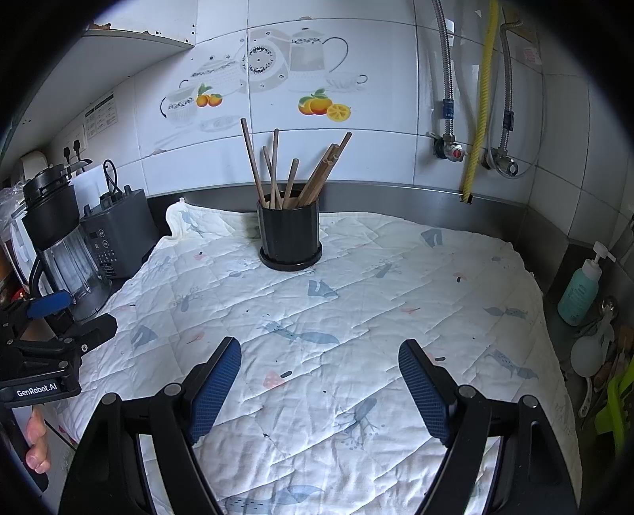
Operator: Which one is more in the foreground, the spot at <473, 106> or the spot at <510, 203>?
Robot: the spot at <473, 106>
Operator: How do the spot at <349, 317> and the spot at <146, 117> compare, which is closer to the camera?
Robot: The spot at <349, 317> is the nearer one.
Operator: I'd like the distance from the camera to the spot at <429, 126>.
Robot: I'd estimate 0.381m.
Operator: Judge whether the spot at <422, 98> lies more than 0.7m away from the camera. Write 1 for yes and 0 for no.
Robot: 0
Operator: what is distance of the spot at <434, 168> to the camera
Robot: That's 0.432m.
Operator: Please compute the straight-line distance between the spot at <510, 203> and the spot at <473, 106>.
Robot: About 0.237m apart.
